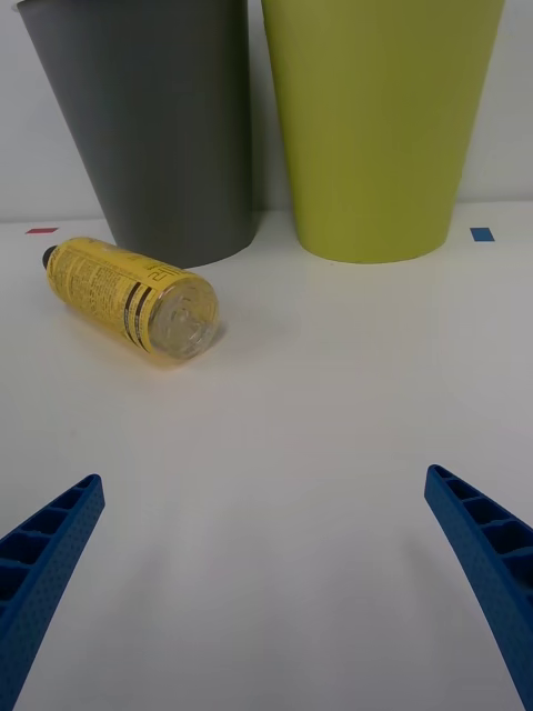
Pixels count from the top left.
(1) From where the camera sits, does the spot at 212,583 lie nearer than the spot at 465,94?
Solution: Yes.
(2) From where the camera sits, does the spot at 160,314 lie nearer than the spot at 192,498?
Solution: No.
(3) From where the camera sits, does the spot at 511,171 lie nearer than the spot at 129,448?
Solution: No.
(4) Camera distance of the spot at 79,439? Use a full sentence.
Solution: In camera coordinates, the spot at 79,439 has a depth of 26.3 centimetres.
